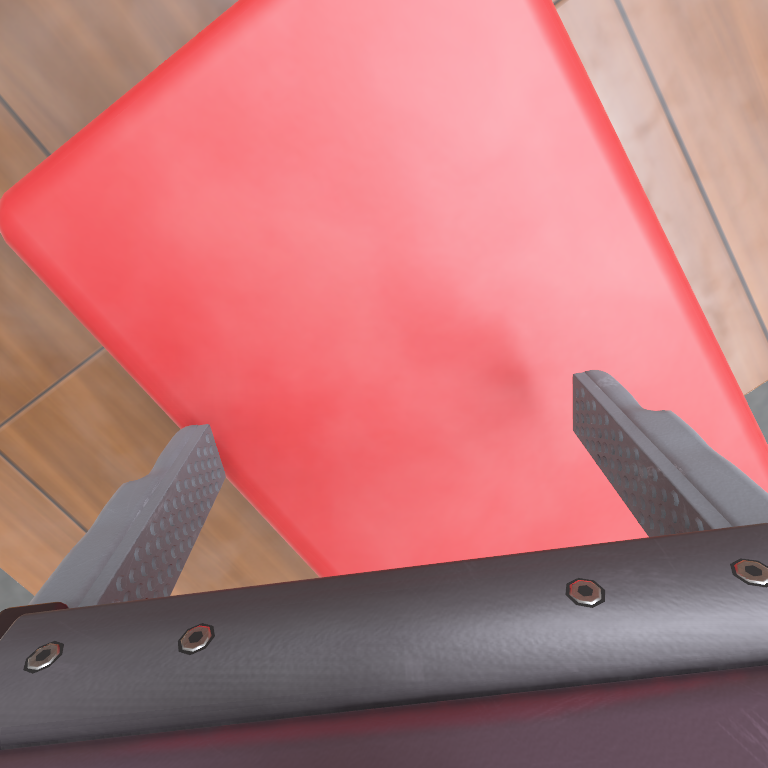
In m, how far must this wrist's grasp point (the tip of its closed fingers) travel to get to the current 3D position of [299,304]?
0.050

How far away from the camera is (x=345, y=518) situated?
196 mm

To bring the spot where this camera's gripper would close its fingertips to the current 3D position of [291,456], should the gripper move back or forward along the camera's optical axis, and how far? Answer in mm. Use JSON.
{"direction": "forward", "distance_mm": 23}

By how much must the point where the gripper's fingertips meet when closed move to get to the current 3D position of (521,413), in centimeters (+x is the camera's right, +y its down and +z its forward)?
(4.7, -0.3, 2.7)

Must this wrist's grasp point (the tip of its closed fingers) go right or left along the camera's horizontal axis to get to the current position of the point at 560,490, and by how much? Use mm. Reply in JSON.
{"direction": "right", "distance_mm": 65}

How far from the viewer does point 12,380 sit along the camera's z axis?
0.297m

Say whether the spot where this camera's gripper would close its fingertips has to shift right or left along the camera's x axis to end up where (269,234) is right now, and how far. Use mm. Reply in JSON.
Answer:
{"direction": "left", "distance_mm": 38}

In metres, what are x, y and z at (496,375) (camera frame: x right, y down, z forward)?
(0.040, -0.003, 0.185)

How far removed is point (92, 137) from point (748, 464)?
25.5 cm

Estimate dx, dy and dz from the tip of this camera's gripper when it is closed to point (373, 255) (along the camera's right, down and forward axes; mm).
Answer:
(-6, -54, 5)

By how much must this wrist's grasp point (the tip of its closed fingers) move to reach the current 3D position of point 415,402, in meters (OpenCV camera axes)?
(0.008, -0.007, 0.022)

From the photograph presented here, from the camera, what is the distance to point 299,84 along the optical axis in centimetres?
15.2

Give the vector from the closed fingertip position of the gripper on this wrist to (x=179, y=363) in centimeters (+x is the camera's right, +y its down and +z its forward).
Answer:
(-7.0, -2.0, 1.0)

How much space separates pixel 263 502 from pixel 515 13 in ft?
0.577

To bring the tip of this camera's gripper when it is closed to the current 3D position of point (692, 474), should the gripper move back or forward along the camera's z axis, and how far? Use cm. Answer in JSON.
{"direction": "back", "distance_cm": 6.0}

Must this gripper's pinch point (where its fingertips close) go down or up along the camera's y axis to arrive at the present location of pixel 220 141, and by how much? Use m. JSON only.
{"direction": "up", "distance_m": 0.084}

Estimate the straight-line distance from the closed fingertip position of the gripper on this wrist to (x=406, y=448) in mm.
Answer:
29

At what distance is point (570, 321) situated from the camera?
181 mm

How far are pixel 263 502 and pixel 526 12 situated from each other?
0.178m

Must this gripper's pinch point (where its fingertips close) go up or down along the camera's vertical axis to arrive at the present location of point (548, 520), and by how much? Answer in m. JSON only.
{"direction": "down", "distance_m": 0.040}
